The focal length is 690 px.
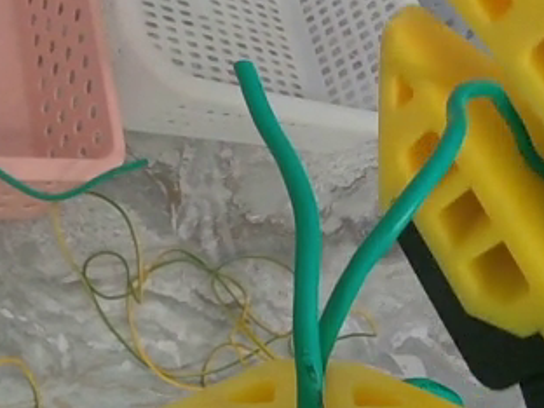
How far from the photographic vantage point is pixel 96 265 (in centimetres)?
38.6

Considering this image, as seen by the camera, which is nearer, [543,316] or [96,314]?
[543,316]

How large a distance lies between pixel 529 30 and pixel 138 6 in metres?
0.268

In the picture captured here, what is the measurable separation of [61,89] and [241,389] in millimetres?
315

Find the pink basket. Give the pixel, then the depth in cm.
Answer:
(75,7), 36.0 cm

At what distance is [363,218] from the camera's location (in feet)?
1.775

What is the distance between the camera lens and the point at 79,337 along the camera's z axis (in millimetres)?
364

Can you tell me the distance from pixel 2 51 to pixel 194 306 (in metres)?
0.187

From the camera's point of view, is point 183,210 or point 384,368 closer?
point 183,210

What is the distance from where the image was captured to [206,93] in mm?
344

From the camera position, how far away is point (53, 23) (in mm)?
379

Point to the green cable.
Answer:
(302, 285)

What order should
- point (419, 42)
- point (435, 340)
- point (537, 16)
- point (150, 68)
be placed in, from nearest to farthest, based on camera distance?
1. point (537, 16)
2. point (419, 42)
3. point (150, 68)
4. point (435, 340)

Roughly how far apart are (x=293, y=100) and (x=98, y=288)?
0.487ft

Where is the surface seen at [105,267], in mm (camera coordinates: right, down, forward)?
(-92, 35, 389)

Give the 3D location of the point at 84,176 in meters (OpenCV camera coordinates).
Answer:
(-0.083, -0.012, 0.307)

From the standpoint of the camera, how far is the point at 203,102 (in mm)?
346

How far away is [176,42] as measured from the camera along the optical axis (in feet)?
1.606

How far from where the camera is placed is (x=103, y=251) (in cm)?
39.0
